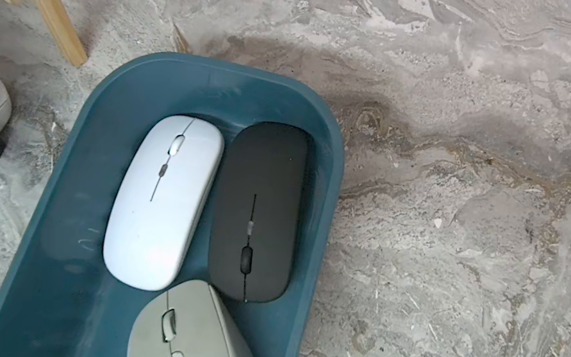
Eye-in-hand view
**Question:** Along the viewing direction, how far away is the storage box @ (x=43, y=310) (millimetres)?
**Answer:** roughly 287 millimetres

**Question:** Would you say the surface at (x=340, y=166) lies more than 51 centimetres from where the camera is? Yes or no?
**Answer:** no

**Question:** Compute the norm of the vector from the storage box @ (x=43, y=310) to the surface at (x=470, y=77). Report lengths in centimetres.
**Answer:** roughly 30.6 centimetres

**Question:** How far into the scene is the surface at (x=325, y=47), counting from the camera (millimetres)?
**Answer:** roughly 331 millimetres

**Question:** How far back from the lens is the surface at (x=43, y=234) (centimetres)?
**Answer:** roughly 27.9 centimetres

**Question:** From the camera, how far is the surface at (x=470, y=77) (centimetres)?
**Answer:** roughly 29.4 centimetres

